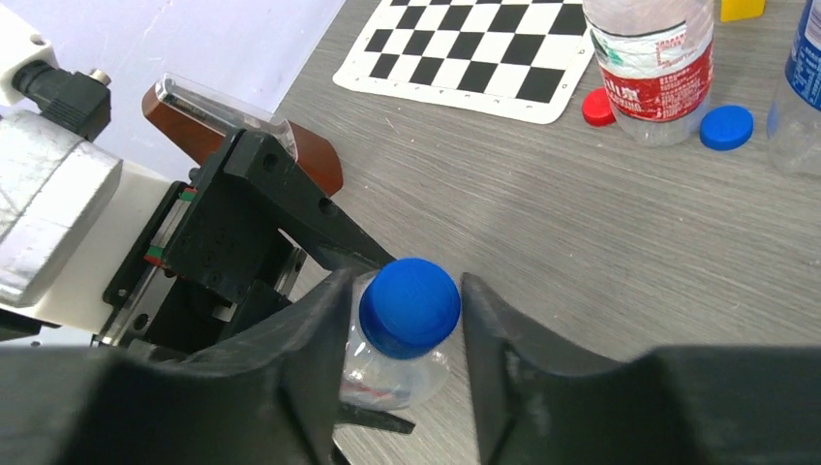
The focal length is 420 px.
Query: The red cap @ (596,111) is fixed. To meet it, should the blue cap @ (411,305) go farther from the camera or closer to the camera? Reply with one of those two words.
Result: Farther.
Query: For a robot that picked up the blue cap @ (411,305), which way would it carry it to reach the red cap @ (596,111), left or right in the frame?
Result: Right.
Query: Answer down or up: on screen, which way is the blue cap @ (411,305) from the red cap @ (596,111)?
Result: Down.
Query: In the robot's view, is the blue cap @ (411,305) wider than 1.7 cm?
Result: Yes.
